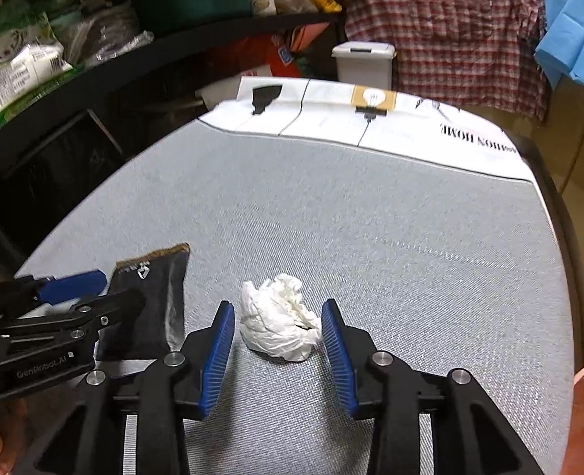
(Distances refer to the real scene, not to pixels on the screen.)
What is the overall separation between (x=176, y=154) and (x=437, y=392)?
330mm

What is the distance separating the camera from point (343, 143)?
0.279 m

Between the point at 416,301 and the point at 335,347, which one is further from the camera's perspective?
the point at 416,301

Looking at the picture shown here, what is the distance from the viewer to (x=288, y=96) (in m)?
0.353

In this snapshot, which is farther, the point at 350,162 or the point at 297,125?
the point at 297,125

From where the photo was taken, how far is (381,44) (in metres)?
0.755

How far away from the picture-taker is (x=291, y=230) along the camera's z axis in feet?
0.645

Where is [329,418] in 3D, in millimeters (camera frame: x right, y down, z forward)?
(19, 86, 108)

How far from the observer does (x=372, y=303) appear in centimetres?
14.9

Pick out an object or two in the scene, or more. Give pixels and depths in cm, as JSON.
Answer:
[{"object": "crumpled white tissue", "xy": [278, 324], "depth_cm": 12.3}]

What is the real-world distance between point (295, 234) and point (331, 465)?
5.87 inches

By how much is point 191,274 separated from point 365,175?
0.168m

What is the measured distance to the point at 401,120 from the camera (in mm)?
290

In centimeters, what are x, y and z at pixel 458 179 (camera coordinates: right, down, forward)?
(15.6, -5.4, 21.5)

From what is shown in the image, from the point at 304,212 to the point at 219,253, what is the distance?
71 mm

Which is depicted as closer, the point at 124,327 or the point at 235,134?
the point at 124,327

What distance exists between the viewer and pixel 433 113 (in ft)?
0.931

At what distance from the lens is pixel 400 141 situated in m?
0.269
